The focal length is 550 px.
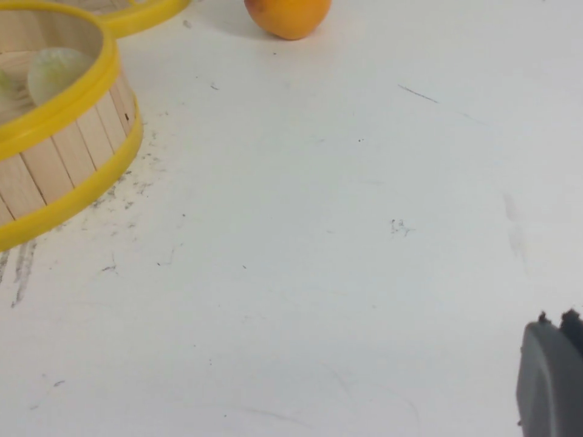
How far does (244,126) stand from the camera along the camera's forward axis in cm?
40.3

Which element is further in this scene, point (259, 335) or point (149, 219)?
point (149, 219)

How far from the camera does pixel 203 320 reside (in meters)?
0.274

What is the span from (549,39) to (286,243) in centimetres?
30.7

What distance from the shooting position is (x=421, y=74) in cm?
43.1

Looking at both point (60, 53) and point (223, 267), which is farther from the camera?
point (60, 53)

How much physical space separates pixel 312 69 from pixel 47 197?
230 mm

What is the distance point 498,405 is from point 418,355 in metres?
0.039

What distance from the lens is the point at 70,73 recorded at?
395 millimetres

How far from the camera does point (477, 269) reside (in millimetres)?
275

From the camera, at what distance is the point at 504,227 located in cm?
29.4

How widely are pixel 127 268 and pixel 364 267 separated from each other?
12.9 centimetres

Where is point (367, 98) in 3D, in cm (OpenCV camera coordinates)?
(5.7, -9.0, 41.3)

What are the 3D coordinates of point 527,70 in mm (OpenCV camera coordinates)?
(182, -115, 416)

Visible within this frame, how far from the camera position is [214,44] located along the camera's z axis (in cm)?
51.2

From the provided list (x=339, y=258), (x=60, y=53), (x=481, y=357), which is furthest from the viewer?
(x=60, y=53)

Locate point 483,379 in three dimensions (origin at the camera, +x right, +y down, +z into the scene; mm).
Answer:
(82, 69, 229)

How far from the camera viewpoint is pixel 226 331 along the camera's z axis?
26.7 cm

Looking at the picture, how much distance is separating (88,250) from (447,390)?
210 mm

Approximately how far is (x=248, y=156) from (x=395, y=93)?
126 millimetres

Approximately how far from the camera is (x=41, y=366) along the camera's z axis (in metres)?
0.267

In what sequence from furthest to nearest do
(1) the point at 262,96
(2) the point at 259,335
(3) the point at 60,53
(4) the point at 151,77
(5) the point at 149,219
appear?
(4) the point at 151,77
(1) the point at 262,96
(3) the point at 60,53
(5) the point at 149,219
(2) the point at 259,335
